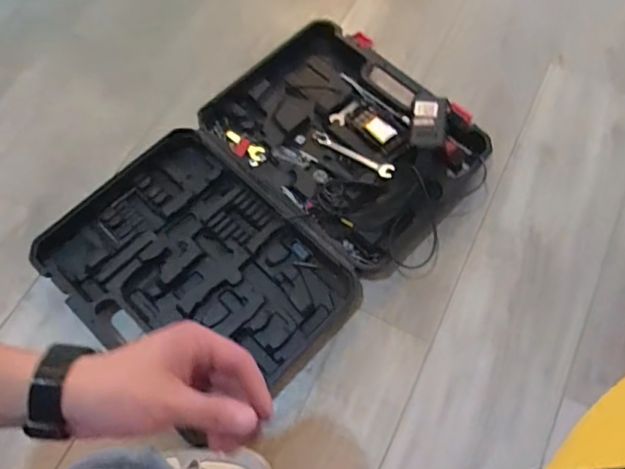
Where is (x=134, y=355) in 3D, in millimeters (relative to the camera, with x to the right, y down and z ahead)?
(-119, 81, 335)

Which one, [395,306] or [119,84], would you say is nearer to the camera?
[395,306]

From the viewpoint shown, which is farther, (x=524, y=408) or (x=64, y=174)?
(x=64, y=174)

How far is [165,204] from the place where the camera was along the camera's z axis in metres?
0.822

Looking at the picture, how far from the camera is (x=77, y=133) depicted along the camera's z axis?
0.917 m

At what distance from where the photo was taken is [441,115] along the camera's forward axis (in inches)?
32.01

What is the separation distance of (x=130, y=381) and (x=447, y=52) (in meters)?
0.843

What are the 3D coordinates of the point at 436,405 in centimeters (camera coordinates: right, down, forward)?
(18.2, 25.1, 73.4)

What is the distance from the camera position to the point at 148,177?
2.717 ft

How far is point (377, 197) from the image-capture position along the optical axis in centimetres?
81.2

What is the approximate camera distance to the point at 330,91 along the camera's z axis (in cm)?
90.3

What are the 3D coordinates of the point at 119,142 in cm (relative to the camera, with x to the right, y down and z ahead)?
(-34.7, -16.5, 89.9)

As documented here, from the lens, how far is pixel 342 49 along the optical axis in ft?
2.980

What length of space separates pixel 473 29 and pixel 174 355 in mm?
877

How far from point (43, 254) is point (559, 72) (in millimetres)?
936

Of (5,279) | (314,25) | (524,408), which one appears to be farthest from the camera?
(314,25)

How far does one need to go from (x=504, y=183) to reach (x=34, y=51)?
0.904 m

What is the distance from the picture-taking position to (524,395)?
29.04 inches

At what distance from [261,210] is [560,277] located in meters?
0.495

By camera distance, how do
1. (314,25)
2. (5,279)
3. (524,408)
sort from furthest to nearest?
(314,25) > (5,279) > (524,408)

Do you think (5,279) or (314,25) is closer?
(5,279)

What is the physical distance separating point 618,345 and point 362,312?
38.8 centimetres

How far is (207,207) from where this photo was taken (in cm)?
82.1
